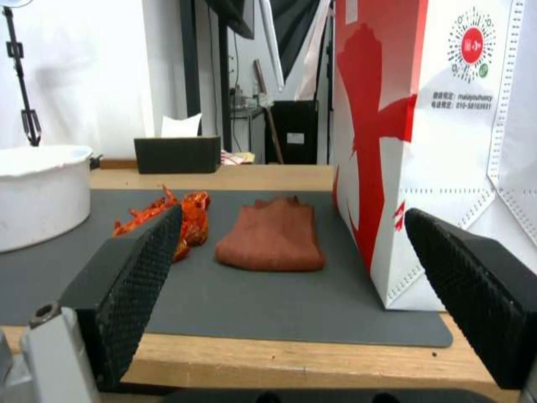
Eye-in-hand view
### What's the round red logo's width? Report lengths in centimeters. A rough figure will do. Return JSON.
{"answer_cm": 2}

